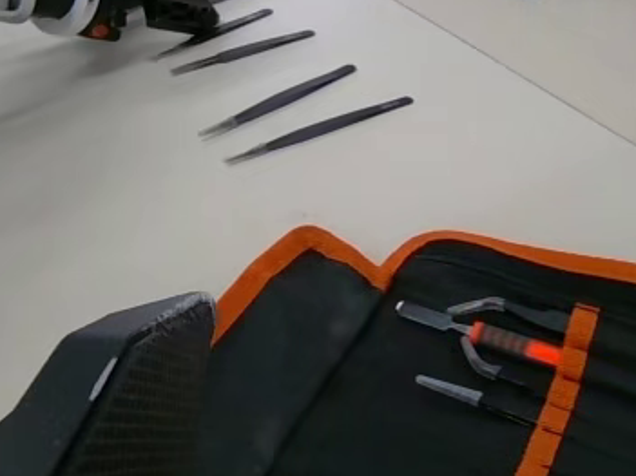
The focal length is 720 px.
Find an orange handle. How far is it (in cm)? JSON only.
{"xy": [508, 342], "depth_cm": 28.4}
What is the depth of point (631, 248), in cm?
32.2
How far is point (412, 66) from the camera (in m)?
0.463
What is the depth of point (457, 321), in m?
0.296
